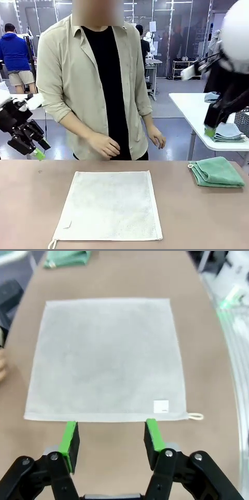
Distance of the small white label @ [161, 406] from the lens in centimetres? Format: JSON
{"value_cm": 39}
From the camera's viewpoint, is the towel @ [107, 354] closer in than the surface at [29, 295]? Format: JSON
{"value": true}
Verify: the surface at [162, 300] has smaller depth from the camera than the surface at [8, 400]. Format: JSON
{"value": false}
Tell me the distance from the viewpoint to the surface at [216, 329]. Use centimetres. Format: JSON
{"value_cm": 48}
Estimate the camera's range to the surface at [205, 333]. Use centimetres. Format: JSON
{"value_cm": 47}
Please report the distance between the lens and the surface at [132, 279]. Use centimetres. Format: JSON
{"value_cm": 55}
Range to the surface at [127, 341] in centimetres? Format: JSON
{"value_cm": 45}
